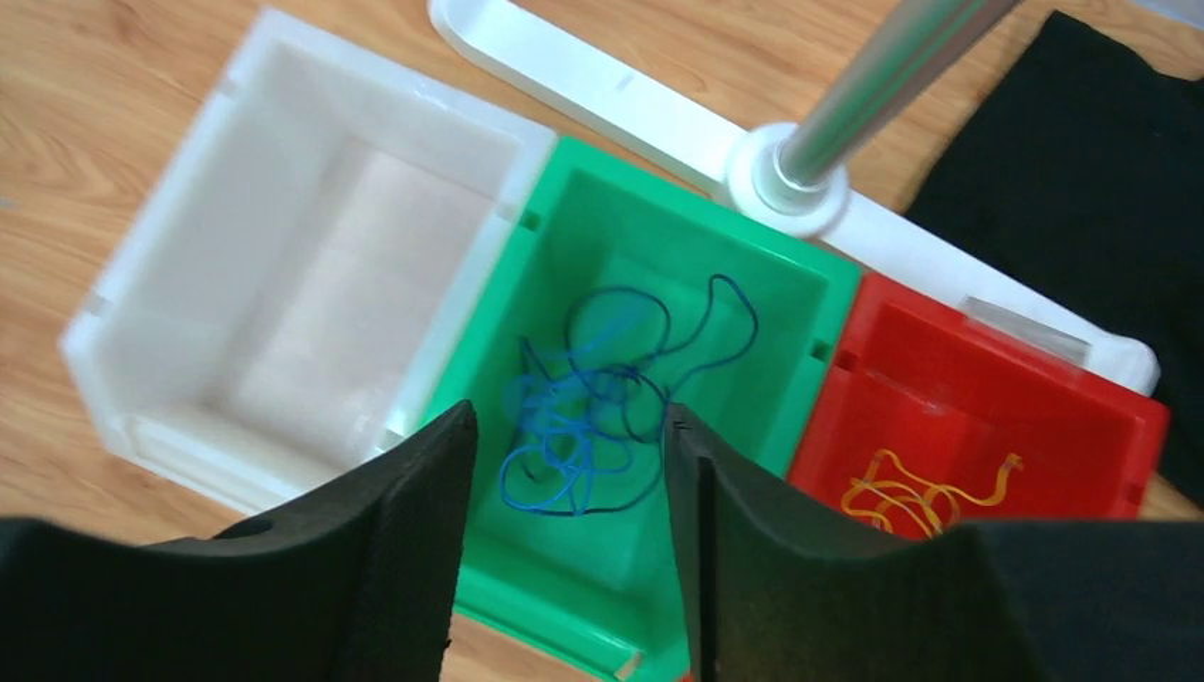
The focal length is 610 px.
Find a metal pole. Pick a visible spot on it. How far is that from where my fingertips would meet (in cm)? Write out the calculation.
Where the fingertips would meet: pixel (571, 418), depth ≈ 14.9 cm
Metal pole: pixel (930, 29), depth ≈ 16.1 cm
Forward = object depth − fingertip depth = 16.1 − 14.9 = 1.2 cm
Right of the fingertips ≈ 9.5 cm
Down from the fingertips ≈ -10.1 cm
Straight-line distance = √(forward² + right² + down²) = √(1.2² + 9.5² + (-10.1)²) = 13.9 cm
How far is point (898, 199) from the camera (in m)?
0.306
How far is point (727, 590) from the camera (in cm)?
7.7
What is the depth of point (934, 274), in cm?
27.8
